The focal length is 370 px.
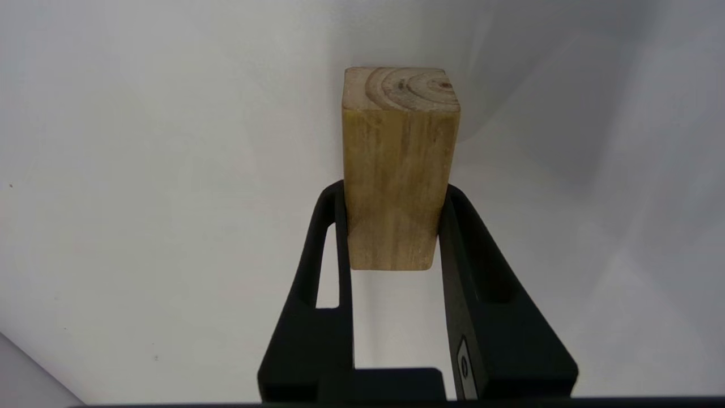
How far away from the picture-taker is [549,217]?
0.138m

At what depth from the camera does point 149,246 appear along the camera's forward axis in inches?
7.79

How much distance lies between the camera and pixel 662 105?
0.349ft

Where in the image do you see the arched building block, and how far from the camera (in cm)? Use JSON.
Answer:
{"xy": [400, 164], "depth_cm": 9.5}

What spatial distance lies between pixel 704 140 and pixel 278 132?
0.139 metres

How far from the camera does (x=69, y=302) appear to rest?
25.9 cm

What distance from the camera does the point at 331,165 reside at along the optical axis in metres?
0.142

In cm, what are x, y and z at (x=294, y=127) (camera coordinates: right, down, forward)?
(-2.7, -3.0, 13.5)

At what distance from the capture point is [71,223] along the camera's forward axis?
0.198 metres

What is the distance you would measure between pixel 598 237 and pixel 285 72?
130mm

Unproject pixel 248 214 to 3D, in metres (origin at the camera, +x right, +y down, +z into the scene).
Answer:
(-0.055, 0.002, 0.167)

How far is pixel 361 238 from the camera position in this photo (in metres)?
0.112

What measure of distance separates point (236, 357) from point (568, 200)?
0.778ft

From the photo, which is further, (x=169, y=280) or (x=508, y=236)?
(x=169, y=280)

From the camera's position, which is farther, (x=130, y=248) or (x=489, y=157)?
(x=130, y=248)

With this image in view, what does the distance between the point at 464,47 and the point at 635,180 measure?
7.4cm

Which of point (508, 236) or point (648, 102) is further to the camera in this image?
point (508, 236)

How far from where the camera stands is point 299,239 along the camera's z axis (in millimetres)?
172
